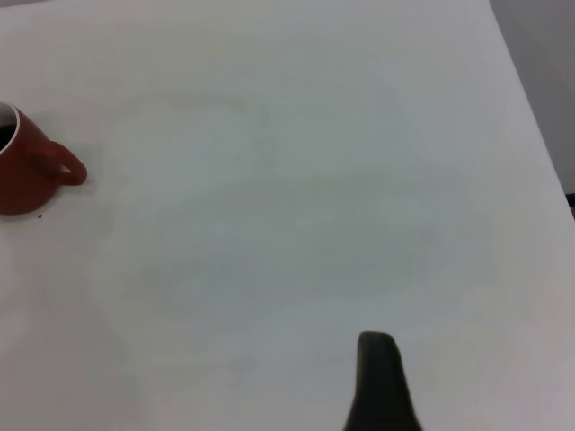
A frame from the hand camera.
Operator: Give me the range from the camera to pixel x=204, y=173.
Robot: About 57.6 cm
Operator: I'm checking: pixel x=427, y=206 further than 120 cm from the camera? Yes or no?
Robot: No
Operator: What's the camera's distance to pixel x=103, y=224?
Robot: About 55.2 cm
